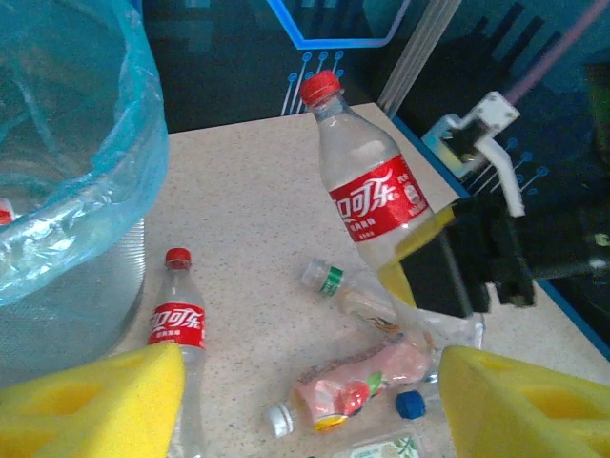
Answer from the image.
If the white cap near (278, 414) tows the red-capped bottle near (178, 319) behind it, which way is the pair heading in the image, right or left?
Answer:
right
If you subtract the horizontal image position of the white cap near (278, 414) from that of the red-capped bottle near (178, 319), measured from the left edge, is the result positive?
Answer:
no
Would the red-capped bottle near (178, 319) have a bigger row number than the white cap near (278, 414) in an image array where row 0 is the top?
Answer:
no
